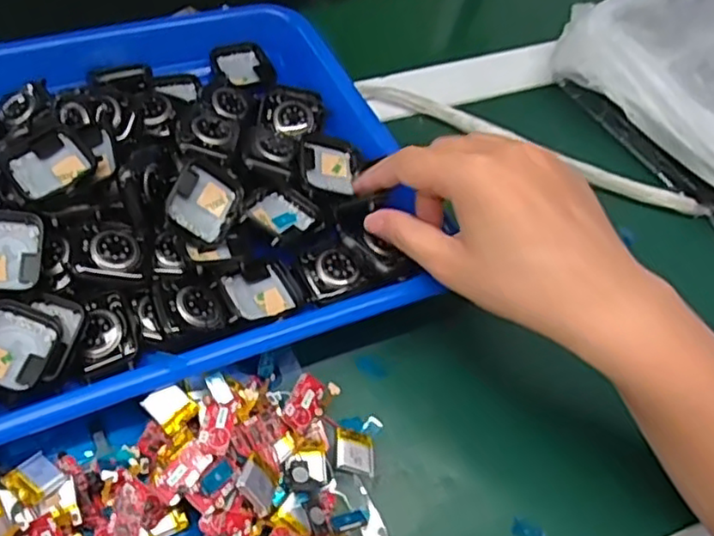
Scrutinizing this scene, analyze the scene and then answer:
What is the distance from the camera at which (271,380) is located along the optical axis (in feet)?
1.049

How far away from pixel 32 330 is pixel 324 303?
0.148 m

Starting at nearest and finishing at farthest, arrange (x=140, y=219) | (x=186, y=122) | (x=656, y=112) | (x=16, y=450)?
(x=16, y=450) → (x=140, y=219) → (x=186, y=122) → (x=656, y=112)

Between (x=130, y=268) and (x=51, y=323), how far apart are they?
0.156 feet

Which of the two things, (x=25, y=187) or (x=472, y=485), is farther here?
(x=472, y=485)

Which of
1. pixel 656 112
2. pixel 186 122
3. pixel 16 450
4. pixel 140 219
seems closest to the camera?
pixel 16 450

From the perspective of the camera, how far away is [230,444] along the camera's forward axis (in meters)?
0.280

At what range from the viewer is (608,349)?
11.52 inches

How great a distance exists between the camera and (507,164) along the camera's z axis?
303mm

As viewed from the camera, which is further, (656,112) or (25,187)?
(656,112)

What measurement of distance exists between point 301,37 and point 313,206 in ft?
0.469

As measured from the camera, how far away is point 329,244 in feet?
1.180

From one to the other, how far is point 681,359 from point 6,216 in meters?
0.302

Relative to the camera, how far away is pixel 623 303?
0.286m

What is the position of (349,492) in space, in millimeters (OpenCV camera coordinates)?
(-5, 104, 303)

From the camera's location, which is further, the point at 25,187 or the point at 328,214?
the point at 328,214

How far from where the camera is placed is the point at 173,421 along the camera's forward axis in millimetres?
279

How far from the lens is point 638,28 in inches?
18.82

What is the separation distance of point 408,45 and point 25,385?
5.659 ft

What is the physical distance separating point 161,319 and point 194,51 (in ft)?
0.739

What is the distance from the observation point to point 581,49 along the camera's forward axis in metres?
0.471

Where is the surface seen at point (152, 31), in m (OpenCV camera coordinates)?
(-0.139, -0.160, 0.421)

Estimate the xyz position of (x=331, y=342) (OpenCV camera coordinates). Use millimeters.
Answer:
(-16, 41, 357)
